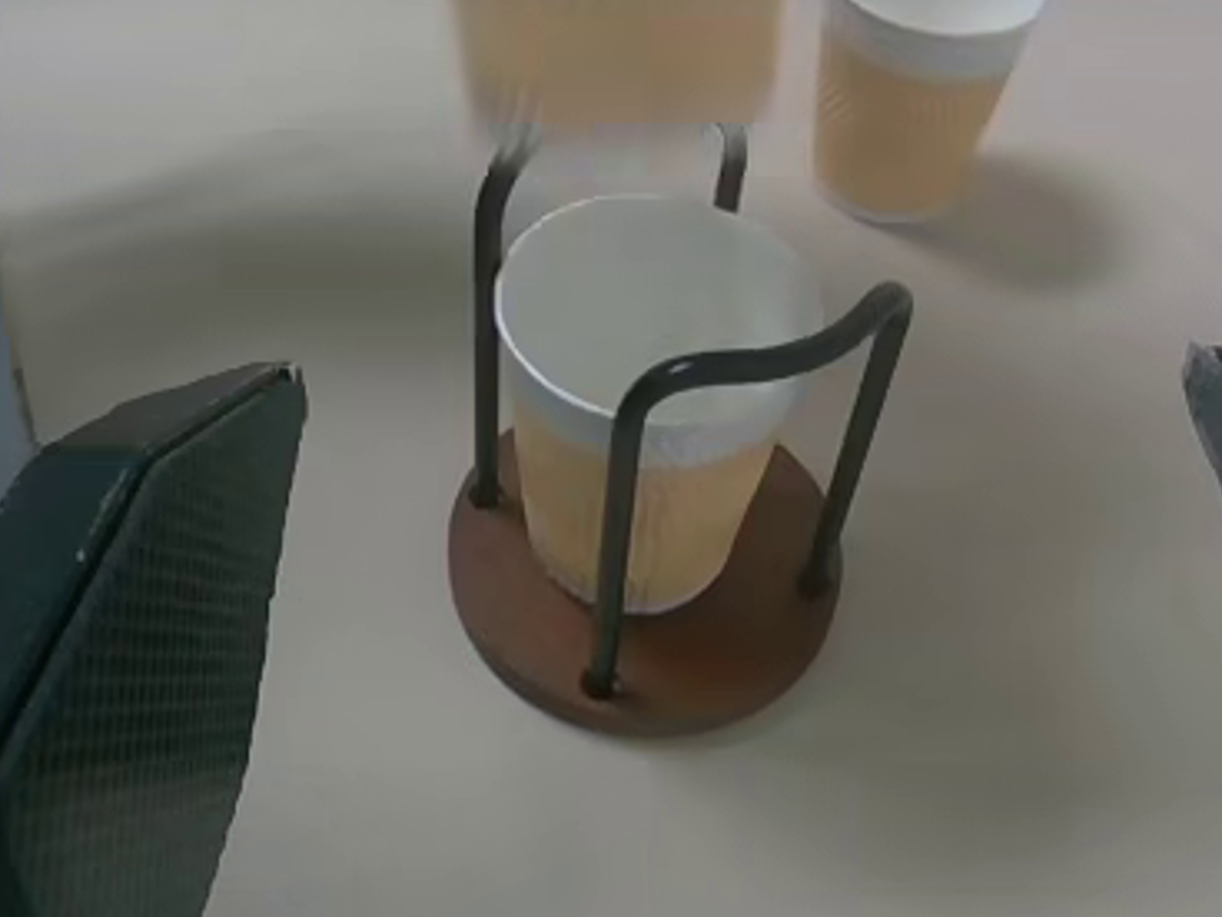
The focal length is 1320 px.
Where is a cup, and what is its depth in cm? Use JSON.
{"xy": [931, 1], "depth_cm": 42.3}
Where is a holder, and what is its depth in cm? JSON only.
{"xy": [732, 649], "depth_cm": 32.2}
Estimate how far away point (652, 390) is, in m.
0.242
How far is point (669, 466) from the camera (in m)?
0.262
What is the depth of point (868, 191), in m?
0.444
